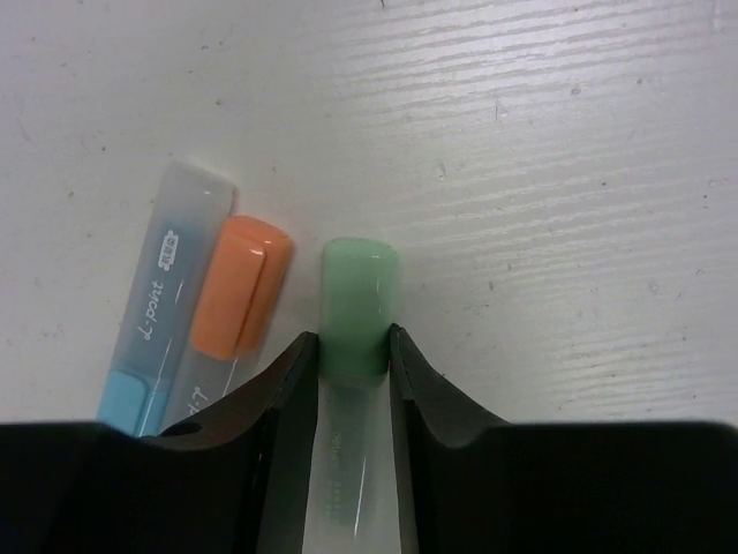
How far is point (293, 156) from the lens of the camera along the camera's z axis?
0.484 ft

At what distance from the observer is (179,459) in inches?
1.73

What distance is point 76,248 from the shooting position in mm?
163

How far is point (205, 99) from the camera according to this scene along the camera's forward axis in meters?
0.147

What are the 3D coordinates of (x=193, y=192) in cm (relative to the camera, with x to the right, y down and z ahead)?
(-5.9, -2.9, 15.1)

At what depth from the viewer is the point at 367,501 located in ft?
0.545

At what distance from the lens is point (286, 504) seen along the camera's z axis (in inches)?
3.39

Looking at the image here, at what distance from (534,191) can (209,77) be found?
110 millimetres

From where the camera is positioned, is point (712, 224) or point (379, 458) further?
point (379, 458)

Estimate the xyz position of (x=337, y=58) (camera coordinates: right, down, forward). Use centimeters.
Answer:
(-1.1, -6.9, 14.0)

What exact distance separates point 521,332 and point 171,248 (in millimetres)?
119

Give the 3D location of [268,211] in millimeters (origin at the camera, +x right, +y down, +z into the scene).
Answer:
(-34, -23, 152)

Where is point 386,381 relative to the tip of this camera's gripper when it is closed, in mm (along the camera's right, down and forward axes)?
(11, 15, 7)

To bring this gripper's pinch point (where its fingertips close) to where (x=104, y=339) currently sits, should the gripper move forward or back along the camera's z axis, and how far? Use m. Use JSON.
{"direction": "forward", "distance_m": 0.019}

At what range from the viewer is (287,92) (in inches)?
5.67

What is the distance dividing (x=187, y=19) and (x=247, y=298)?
0.091 meters

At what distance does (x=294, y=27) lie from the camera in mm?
140

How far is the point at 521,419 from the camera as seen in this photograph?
155mm

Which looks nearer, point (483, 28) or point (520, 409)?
point (483, 28)

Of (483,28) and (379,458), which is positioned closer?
(483,28)

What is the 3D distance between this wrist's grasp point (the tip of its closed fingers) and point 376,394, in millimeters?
23

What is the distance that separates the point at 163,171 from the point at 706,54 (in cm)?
17.0

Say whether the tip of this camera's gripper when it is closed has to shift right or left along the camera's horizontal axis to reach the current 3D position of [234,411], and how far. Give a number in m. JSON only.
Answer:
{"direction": "left", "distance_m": 0.020}

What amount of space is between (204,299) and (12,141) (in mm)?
92

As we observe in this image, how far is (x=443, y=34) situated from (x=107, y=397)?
0.163 metres
